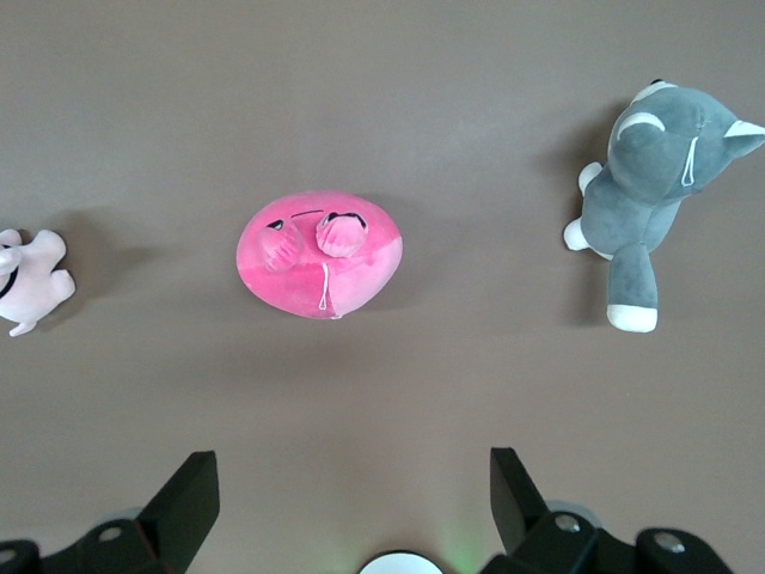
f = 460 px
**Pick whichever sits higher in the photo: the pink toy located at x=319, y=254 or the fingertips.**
The pink toy located at x=319, y=254.

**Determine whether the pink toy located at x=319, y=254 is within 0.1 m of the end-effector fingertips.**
No.

